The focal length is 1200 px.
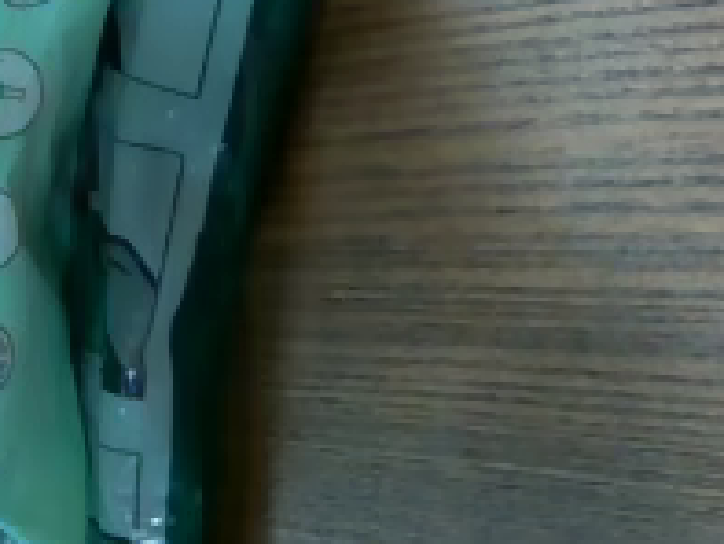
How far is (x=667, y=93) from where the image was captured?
0.478 ft

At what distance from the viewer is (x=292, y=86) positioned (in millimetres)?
180

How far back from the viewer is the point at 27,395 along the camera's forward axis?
17.5 centimetres

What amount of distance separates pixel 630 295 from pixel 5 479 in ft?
0.306

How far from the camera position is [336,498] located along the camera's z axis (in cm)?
18.5

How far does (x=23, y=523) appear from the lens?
0.590 ft

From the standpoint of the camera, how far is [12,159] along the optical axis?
16.5 centimetres

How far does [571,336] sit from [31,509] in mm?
84

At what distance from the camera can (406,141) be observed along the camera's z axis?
169 millimetres

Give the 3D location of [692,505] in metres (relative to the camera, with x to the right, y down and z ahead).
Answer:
(0.042, 0.029, 0.151)

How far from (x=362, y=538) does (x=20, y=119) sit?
80 mm

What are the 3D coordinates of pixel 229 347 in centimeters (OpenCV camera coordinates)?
(-2.1, 1.2, 19.0)

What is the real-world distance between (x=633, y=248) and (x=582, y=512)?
0.120 ft

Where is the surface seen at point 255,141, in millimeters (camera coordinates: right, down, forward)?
(-16, -19, 176)

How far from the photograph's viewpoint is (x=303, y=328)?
18.5cm

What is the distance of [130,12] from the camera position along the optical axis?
0.575ft

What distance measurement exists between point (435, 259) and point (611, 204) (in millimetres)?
28
